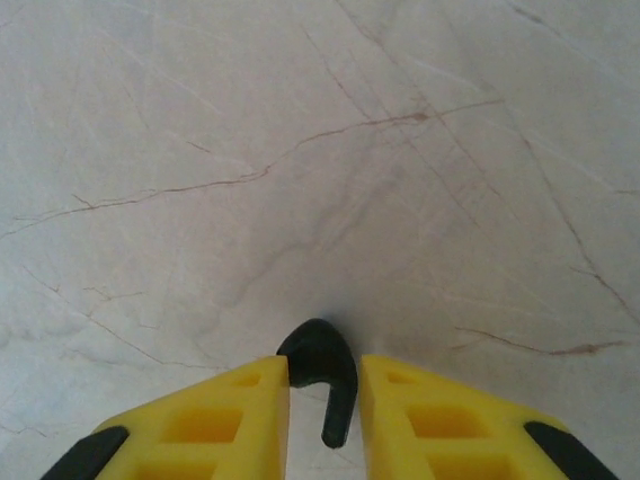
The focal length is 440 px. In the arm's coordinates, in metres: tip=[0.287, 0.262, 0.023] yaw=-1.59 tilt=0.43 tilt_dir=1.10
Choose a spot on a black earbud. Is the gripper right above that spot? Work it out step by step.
Black earbud: at (320, 348)
Going straight down, the gripper lands at: (333, 363)
Gap right in the picture: about -0.004 m
Gap up in the picture: about 0.003 m
Picture right, in the arm's axes = (cos(yaw), sin(yaw)) = (cos(-1.59), sin(-1.59)) = (-0.019, -1.000)
Picture up, in the arm's axes = (-sin(yaw), cos(yaw)) = (1.000, -0.019)
Move = gap right * picture right + gap up * picture up = -0.004 * (-0.019, -1.000) + 0.003 * (1.000, -0.019) = (0.003, 0.004) m
Target = tip + move = (0.287, 0.262) + (0.003, 0.004) = (0.290, 0.266) m
Length of the move = sqrt(0.003^2 + 0.004^2) = 0.005 m
Lined up (within 0.02 m)? 0.005 < 0.02, so yes
